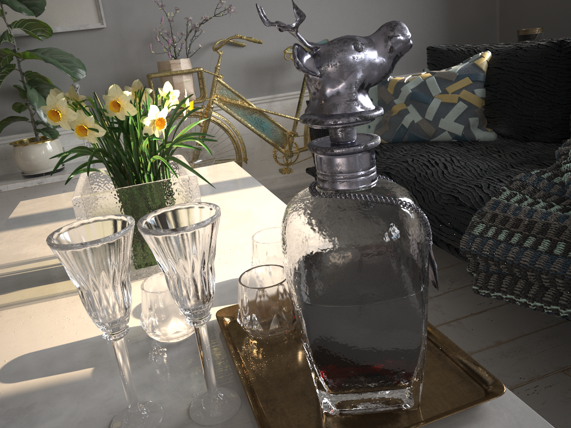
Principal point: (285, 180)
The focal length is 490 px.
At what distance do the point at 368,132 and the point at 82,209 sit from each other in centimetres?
172

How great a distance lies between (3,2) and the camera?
220 centimetres

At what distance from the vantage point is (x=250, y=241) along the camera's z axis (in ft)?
3.30

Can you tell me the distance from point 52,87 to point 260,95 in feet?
3.84

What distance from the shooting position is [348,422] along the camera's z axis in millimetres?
497

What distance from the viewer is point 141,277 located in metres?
0.89

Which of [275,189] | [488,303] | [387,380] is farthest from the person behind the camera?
[275,189]

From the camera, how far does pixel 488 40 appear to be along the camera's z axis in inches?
137

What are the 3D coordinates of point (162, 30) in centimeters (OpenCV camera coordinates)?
(-69, -84, 279)

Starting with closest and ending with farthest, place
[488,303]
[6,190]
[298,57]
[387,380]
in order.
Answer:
[298,57] → [387,380] → [488,303] → [6,190]

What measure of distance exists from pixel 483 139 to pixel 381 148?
0.41 m

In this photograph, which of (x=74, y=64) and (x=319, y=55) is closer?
(x=319, y=55)

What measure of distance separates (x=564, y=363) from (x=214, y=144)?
7.21ft

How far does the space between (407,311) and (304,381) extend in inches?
7.0

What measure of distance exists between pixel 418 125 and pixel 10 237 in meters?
1.56

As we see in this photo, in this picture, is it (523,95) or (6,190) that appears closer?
(523,95)

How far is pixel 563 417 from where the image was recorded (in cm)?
112

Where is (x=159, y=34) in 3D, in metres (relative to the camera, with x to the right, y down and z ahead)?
(-0.67, -0.78, 2.65)

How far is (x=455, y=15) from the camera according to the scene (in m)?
3.35

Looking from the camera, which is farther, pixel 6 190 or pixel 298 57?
pixel 6 190

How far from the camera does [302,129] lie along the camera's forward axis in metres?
3.18

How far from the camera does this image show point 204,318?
0.51 metres

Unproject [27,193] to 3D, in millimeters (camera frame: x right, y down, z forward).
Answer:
(-1438, 74, 2750)
